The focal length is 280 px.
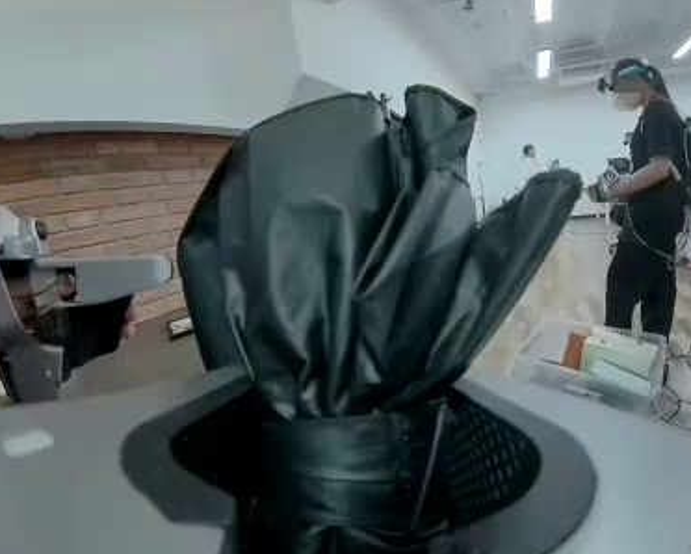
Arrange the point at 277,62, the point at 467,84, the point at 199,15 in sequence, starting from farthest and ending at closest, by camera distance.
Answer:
the point at 467,84 → the point at 277,62 → the point at 199,15

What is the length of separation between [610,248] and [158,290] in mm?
3999

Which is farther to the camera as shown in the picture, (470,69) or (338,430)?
(470,69)

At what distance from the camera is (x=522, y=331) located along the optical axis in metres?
1.744

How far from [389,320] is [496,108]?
535.2cm

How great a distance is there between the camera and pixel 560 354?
3.815ft

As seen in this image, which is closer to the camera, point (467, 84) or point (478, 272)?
point (478, 272)

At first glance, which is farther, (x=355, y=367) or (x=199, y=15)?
(x=199, y=15)

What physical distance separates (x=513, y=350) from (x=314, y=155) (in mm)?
1907

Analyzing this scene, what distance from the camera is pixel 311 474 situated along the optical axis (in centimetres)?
8.8

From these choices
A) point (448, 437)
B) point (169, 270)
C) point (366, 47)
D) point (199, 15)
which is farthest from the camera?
point (366, 47)

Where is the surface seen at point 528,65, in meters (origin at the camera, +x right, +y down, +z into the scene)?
(3.047, -3.367, 3.268)

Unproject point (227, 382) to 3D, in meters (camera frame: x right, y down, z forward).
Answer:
(-0.038, 0.034, 0.086)

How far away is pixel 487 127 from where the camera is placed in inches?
158.80

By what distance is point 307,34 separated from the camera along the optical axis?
957mm

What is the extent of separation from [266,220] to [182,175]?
1124 millimetres

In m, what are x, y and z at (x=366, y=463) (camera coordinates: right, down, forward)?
(0.007, 0.064, 0.089)

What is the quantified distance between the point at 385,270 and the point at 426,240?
16 mm

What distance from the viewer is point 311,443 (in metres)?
0.087

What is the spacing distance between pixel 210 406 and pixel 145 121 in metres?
1.024

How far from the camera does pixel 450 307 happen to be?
0.272 feet

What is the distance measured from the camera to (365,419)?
87 mm

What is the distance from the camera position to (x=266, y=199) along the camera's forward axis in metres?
0.086
